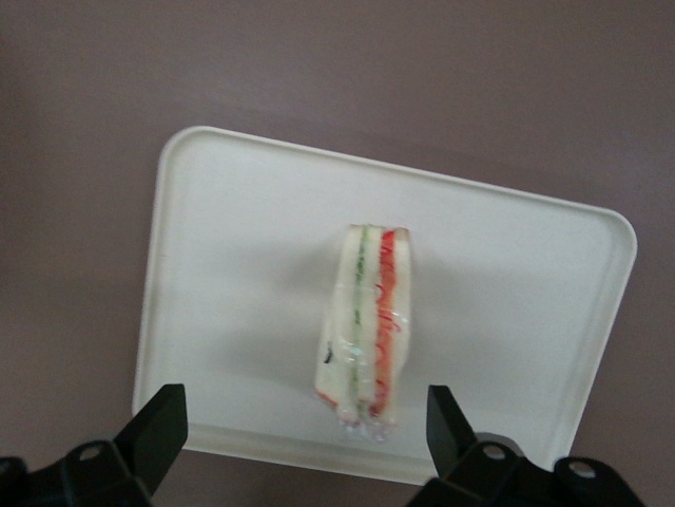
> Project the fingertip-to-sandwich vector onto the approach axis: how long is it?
Roughly 0.110 m.
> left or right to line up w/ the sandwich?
Right.
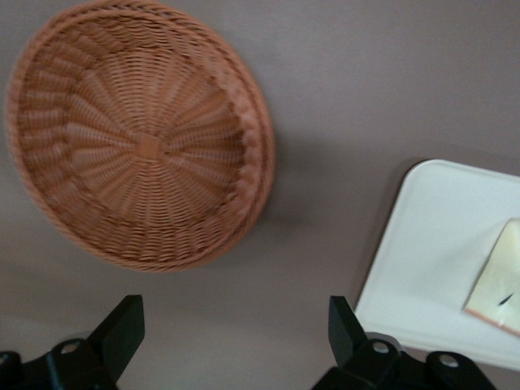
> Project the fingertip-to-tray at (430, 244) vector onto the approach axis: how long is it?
Roughly 0.241 m.
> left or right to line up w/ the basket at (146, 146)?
Left.
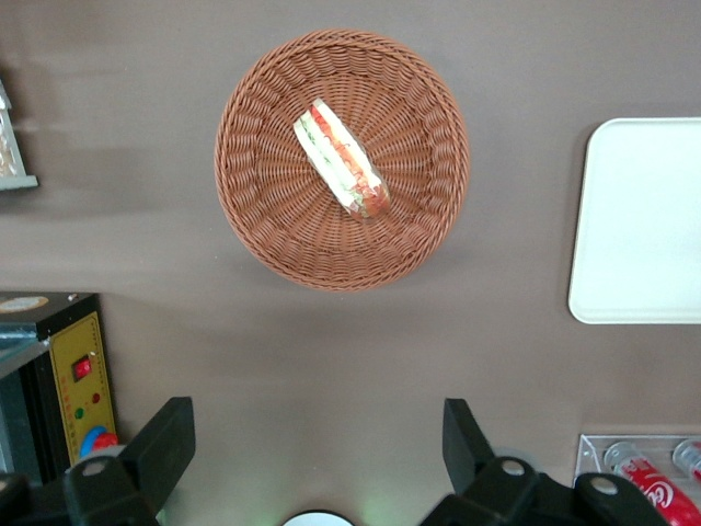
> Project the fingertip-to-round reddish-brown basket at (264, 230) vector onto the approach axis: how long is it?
Roughly 0.386 m.
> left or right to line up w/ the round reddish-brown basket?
Left.
